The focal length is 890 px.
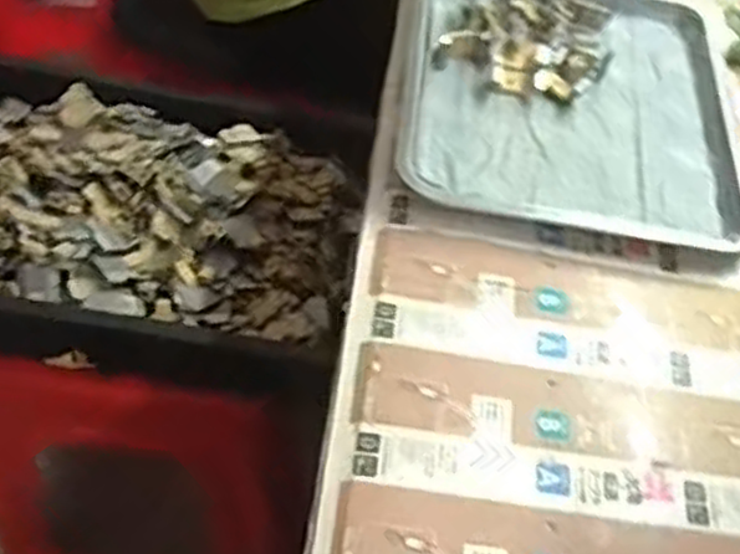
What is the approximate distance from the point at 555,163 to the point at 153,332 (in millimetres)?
335

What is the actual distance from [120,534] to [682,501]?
0.662 metres

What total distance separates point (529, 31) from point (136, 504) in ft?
2.005

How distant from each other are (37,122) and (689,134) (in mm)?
599

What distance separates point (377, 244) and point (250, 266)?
0.254m

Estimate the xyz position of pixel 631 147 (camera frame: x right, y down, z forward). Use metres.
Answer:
(0.200, -0.097, 0.676)

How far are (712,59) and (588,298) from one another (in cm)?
30.0

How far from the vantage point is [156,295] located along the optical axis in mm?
796

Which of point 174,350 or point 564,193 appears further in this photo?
point 174,350

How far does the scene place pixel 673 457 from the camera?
50.1 cm

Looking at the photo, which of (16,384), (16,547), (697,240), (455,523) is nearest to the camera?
(455,523)

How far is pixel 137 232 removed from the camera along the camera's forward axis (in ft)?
2.733

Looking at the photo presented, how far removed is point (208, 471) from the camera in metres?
0.940

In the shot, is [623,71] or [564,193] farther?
[623,71]

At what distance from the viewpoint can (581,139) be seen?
675mm

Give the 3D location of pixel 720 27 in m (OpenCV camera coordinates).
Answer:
(0.307, -0.215, 0.782)

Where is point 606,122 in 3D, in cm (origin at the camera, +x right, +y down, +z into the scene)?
(18.3, -11.7, 68.9)

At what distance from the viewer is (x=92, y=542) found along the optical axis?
941 millimetres

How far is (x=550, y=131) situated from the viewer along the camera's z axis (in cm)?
67.9

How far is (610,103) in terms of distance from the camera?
0.699 meters

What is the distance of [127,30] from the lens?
1220 millimetres

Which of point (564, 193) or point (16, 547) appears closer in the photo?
point (564, 193)

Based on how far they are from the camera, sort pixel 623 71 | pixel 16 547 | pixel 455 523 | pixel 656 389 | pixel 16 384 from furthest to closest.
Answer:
pixel 16 547 → pixel 16 384 → pixel 623 71 → pixel 656 389 → pixel 455 523
